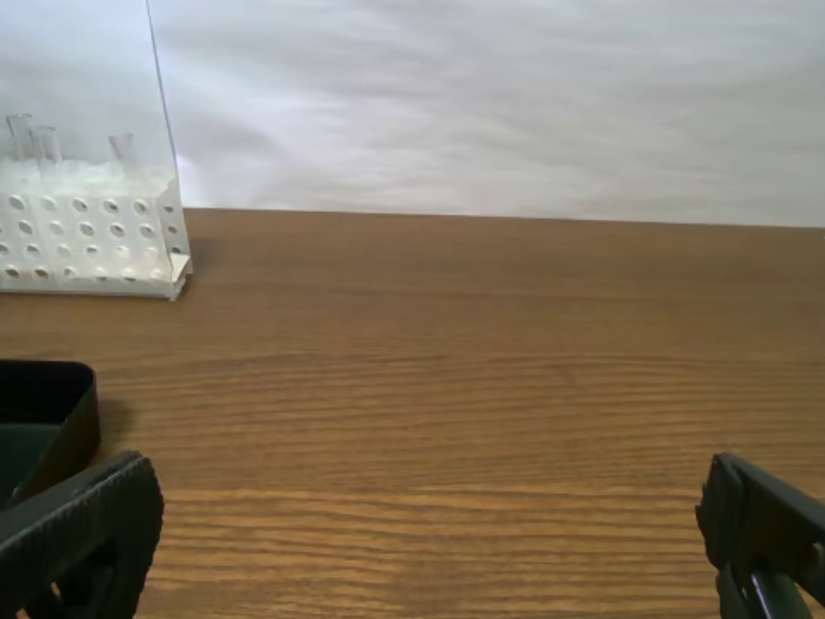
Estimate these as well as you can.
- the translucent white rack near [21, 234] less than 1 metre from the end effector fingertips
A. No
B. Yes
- B. Yes
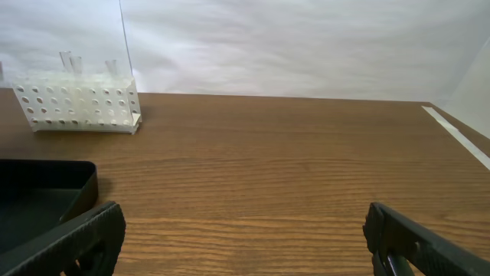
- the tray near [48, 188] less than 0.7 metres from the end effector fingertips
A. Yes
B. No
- A. Yes
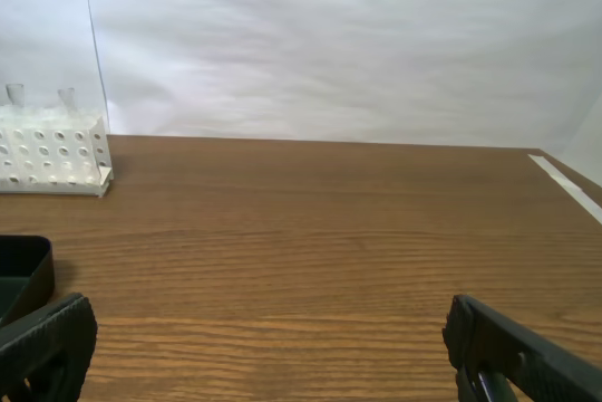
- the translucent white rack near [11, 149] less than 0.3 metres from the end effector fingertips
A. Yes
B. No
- B. No
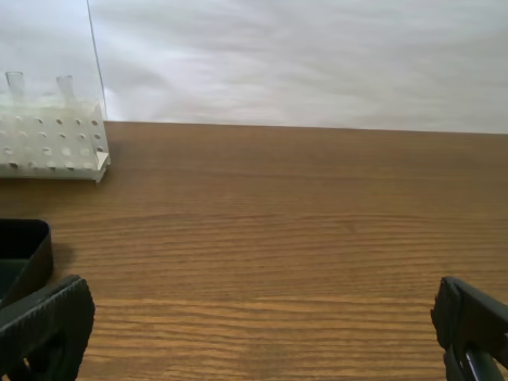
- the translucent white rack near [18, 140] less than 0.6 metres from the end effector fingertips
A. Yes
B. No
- A. Yes
